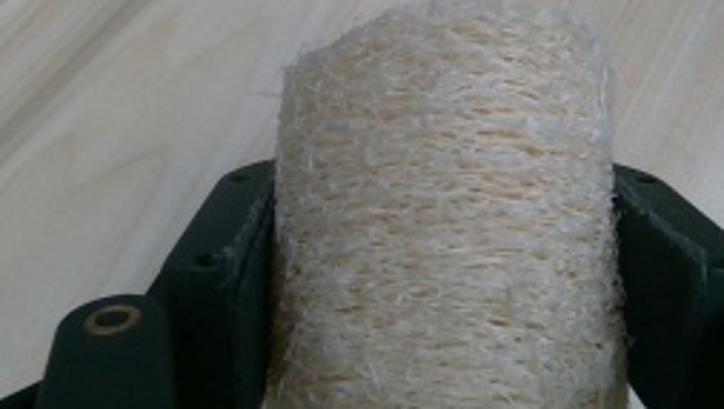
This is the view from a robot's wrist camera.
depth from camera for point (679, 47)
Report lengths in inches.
Roughly 6.0 inches.

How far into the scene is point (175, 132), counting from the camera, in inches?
Roughly 5.9 inches.

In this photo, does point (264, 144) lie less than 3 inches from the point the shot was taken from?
No.

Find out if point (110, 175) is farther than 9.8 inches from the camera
No.

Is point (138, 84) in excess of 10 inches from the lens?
No.

